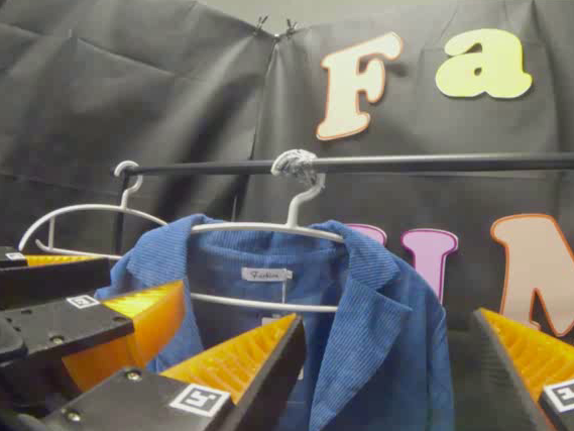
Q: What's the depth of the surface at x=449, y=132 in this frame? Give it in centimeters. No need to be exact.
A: 65
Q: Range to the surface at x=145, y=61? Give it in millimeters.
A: 780
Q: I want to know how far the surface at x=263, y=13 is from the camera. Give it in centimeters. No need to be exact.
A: 121
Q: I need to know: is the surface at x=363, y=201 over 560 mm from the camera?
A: yes
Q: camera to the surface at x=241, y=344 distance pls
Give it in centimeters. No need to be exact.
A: 12
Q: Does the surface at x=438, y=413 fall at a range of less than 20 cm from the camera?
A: no
